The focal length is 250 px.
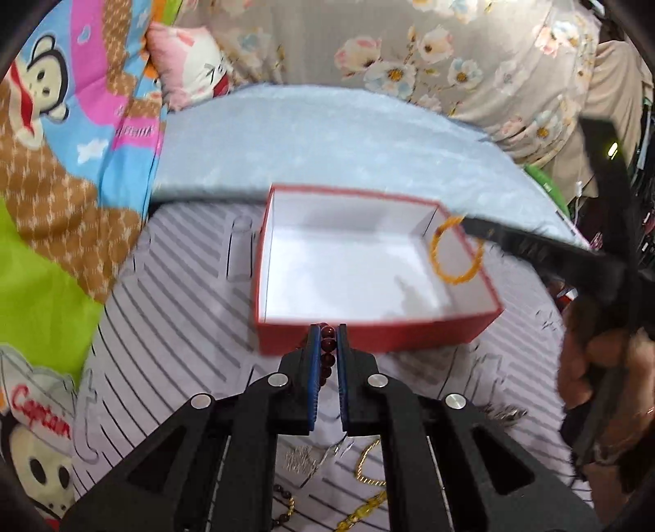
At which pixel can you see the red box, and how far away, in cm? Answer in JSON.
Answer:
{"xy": [369, 332], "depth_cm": 18.5}

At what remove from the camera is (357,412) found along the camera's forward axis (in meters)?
0.066

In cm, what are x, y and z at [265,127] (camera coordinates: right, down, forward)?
(-14.0, -31.4, 49.7)

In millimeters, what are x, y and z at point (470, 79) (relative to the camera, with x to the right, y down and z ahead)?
(642, -838, 757)

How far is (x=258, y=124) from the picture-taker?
506mm

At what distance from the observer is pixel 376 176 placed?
405 millimetres

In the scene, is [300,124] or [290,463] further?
[300,124]

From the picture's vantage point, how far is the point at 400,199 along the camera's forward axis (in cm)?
31.5

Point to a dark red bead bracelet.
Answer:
(327, 347)

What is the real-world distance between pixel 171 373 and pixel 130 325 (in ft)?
0.241

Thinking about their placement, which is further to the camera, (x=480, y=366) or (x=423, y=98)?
(x=423, y=98)

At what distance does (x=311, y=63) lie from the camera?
78.0 centimetres

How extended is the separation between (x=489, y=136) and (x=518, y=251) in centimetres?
125.0

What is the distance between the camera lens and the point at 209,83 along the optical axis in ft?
2.051

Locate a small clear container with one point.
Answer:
[240,250]

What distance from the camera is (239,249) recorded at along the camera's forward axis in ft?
0.960

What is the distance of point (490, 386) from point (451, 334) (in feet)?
0.300

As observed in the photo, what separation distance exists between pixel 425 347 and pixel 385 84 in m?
1.085

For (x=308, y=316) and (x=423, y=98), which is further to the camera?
(x=423, y=98)

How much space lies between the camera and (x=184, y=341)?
0.202m
